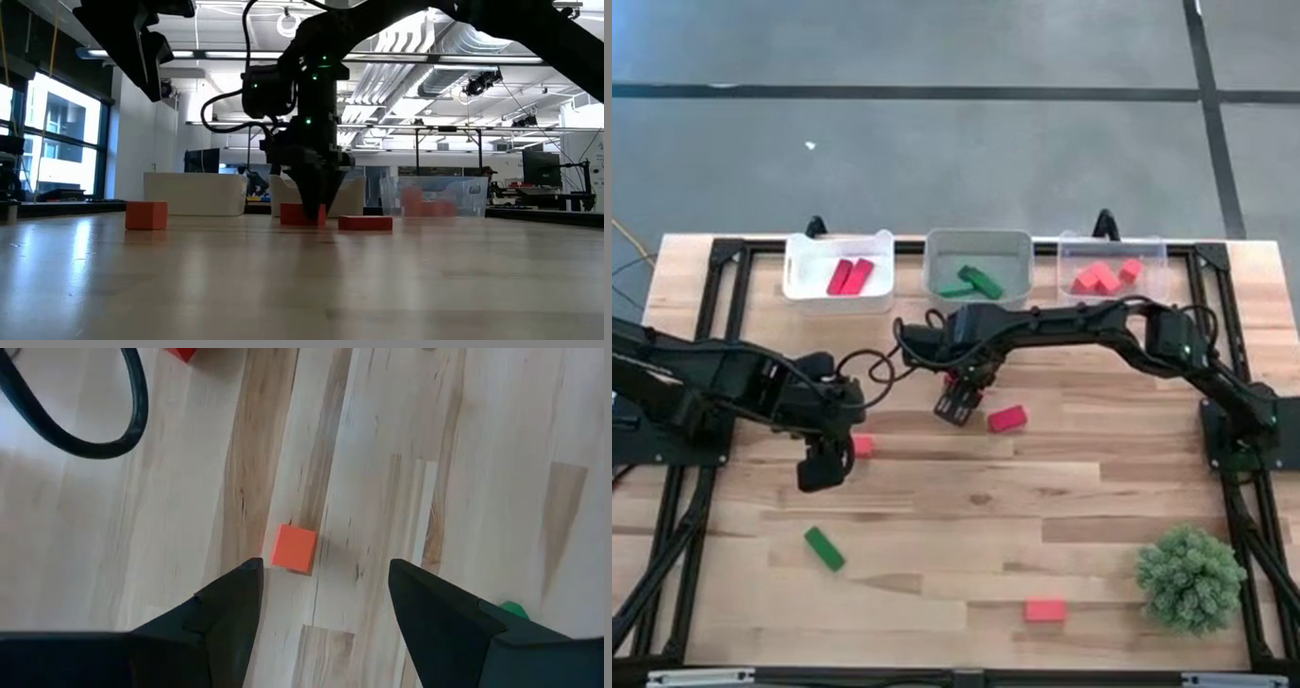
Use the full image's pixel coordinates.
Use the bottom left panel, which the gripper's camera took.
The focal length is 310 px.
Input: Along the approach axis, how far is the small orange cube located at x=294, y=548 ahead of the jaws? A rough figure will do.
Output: 11 cm
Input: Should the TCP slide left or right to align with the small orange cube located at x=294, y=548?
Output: left
